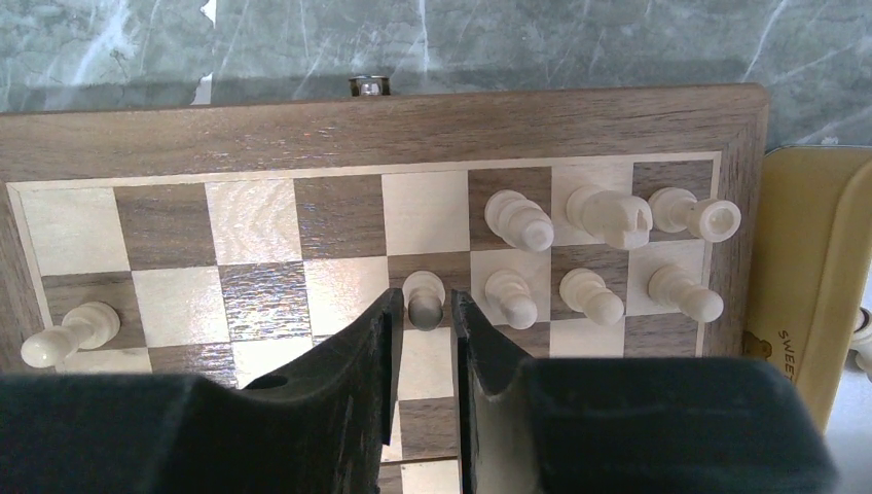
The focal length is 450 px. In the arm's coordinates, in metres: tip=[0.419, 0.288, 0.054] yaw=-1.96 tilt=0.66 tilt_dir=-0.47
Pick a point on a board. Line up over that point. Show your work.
Board: at (241, 244)
Spot straight below the gripper: (426, 294)
Error right in the picture ~ -0.066 m
Error up in the picture ~ 0.016 m
Picture right, in the arm's axes = (cos(yaw), sin(yaw)) = (cos(-1.96), sin(-1.96)) = (-0.379, -0.925)
Picture up, in the arm's axes = (-sin(yaw), cos(yaw)) = (0.925, -0.379)
Move = error right * picture right + error up * picture up = -0.066 * (-0.379, -0.925) + 0.016 * (0.925, -0.379) = (0.040, 0.055) m
Target = tip + move = (0.419, 0.288) + (0.040, 0.055) = (0.459, 0.343) m
Length of the move = sqrt(0.040**2 + 0.055**2) = 0.068 m
Lined up to begin with (within 0.02 m)? 0.068 >= 0.02, so no
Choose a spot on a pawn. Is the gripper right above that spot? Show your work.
Pawn: at (674, 288)
Spot straight below the gripper: (426, 294)
Error right in the picture ~ 0.091 m
Error up in the picture ~ -0.001 m
Picture right, in the arm's axes = (cos(yaw), sin(yaw)) = (cos(-1.96), sin(-1.96)) = (-0.379, -0.925)
Picture up, in the arm's axes = (-sin(yaw), cos(yaw)) = (0.925, -0.379)
Move = error right * picture right + error up * picture up = 0.091 * (-0.379, -0.925) + (-0.001) * (0.925, -0.379) = (-0.035, -0.084) m
Target = tip + move = (0.419, 0.288) + (-0.035, -0.084) = (0.384, 0.204) m
Length of the move = sqrt((-0.035)**2 + (-0.084)**2) = 0.091 m
Lined up (within 0.02 m)? 0.091 >= 0.02, so no
